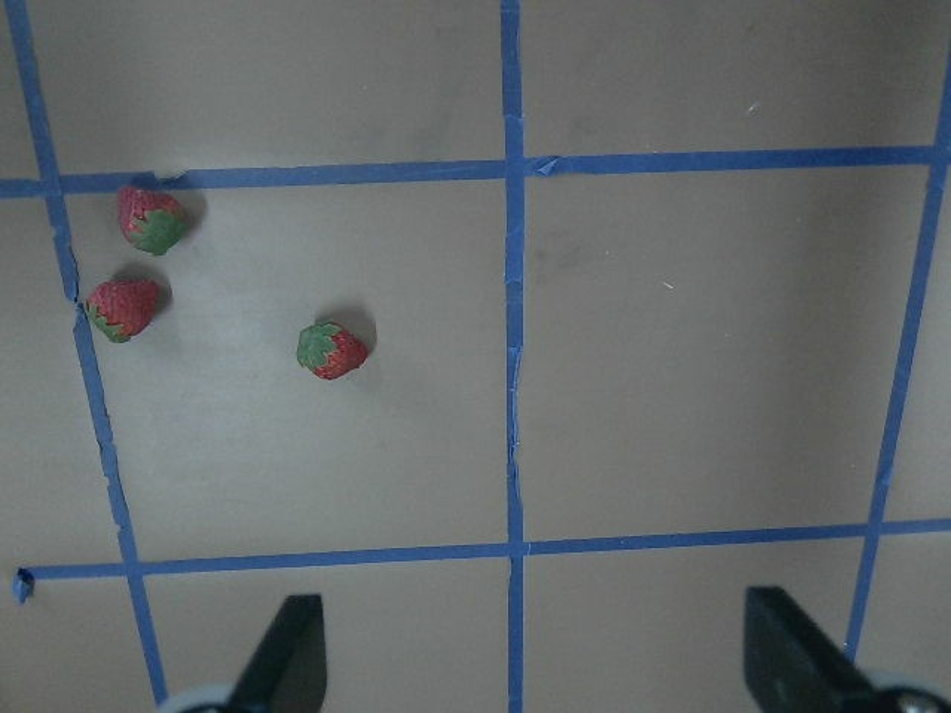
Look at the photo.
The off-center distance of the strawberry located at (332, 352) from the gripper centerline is 91 mm to the left.
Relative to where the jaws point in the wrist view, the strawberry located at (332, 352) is 40 mm up.
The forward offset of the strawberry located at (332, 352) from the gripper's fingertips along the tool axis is 206 mm.
